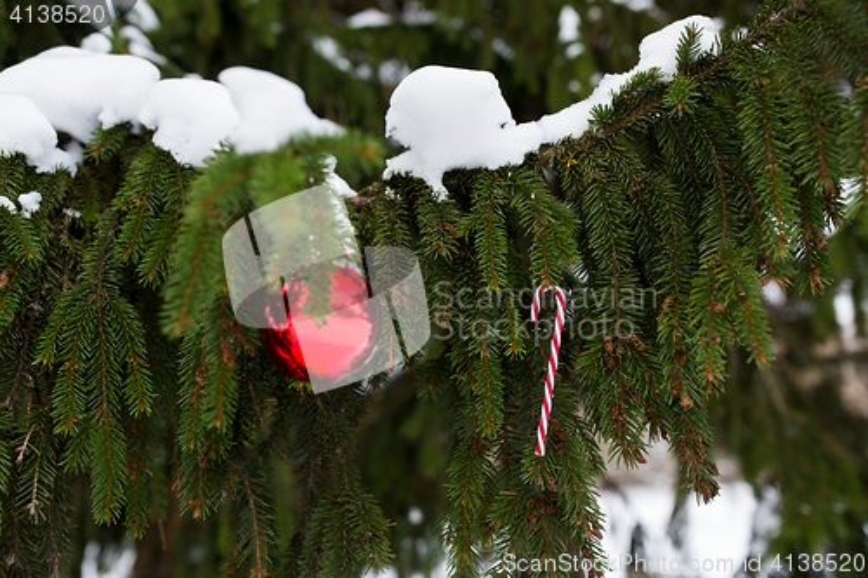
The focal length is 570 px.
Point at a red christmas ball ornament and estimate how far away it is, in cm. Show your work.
Location: (316, 334)
Edge pixels: (266, 351), (368, 304)
Span in pixels = sqrt((368 - 266)^2 + (351 - 304)^2) = 112 px
Actual span ≈ 8.0 cm
Distance = focal length * actual span / span in pixels = 570 * 8.0 / 112 = 40.7 cm
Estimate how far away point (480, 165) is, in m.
0.461
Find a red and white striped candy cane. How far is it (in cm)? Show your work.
Location: (551, 360)
Edge pixels: (542, 455), (552, 287)
Span in pixels = sqrt((552 - 542)^2 + (455 - 287)^2) = 168 px
Actual span ≈ 12.5 cm
Distance = focal length * actual span / span in pixels = 570 * 12.5 / 168 = 42.4 cm
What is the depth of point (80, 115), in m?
0.501
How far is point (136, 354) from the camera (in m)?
0.437
